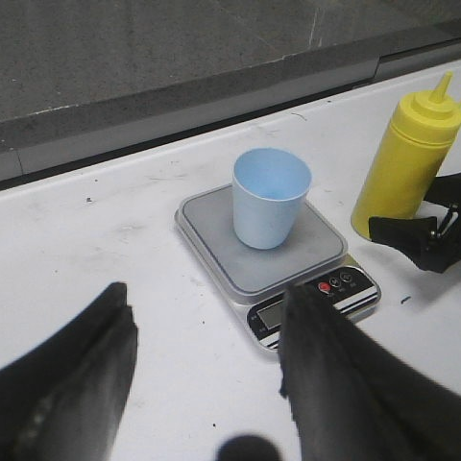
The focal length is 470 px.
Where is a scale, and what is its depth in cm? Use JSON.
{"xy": [281, 279], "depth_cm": 45.6}
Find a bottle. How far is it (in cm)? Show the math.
Position in the image: (406, 163)
Opposite edges: (391, 118), (451, 147)
Size in pixels = √((451 - 391)² + (147 - 118)²) = 67 px
Actual size ≈ 6.1 cm
Depth = focal length × actual size / size in pixels = 470 × 6.1 / 67 = 42.8 cm
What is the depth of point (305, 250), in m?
0.483
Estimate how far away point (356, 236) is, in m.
0.546
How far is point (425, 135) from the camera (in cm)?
43.7
